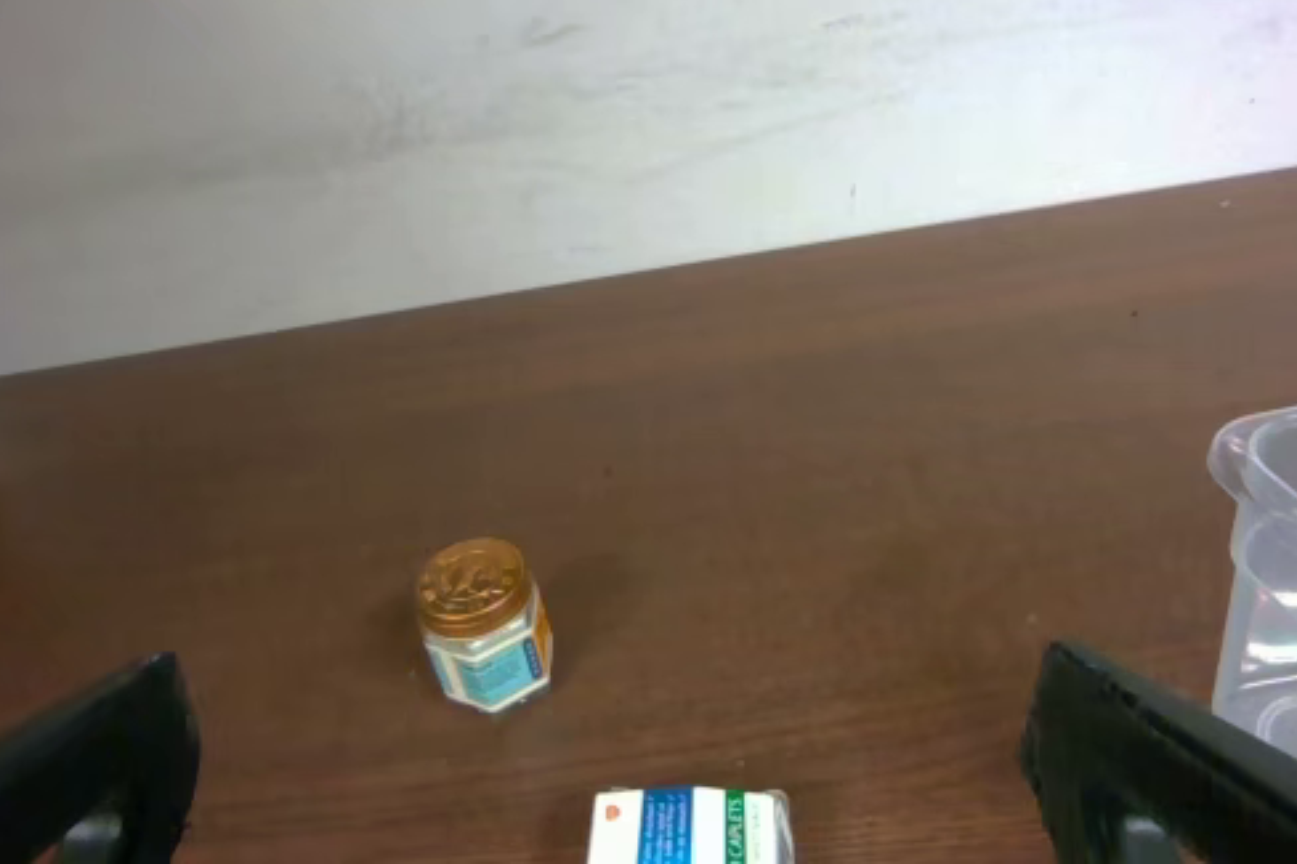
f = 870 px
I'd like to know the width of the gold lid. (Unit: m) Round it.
0.04

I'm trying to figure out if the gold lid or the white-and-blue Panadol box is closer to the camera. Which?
white-and-blue Panadol box

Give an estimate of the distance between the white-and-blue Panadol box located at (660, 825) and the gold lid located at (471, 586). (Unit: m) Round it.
0.10

